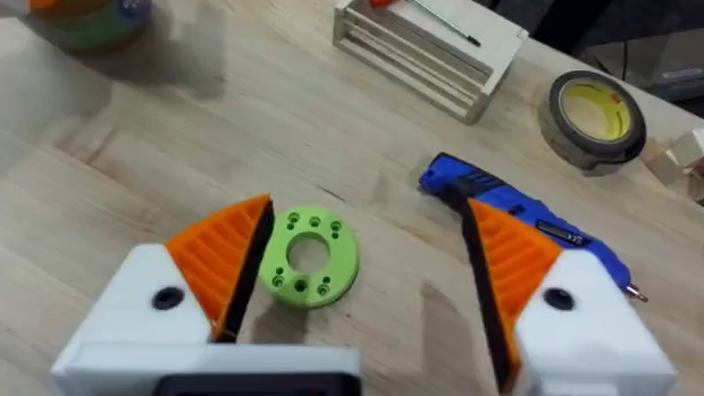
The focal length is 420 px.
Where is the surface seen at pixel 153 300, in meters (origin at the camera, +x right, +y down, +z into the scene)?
(-0.064, 0.033, 0.135)

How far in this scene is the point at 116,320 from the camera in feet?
0.410

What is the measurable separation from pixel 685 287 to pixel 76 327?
1.798ft

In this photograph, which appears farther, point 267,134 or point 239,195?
point 267,134

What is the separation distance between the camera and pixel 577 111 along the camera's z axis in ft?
1.560

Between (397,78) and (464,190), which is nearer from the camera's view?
(464,190)

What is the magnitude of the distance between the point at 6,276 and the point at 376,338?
30.7 centimetres

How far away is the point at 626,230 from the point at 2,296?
0.566 metres

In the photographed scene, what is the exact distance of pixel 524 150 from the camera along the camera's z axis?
448mm

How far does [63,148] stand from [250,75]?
191 millimetres

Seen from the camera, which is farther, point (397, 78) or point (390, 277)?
point (397, 78)

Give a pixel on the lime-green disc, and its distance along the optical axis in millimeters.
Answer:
[309,255], 372 millimeters

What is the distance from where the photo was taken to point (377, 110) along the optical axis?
446 mm

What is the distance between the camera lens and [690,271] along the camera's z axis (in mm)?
413

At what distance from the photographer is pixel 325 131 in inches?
16.84

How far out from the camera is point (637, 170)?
45.4cm

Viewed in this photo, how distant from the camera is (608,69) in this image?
1586 millimetres

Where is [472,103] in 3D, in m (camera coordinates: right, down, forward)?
(0.129, -0.101, 0.443)
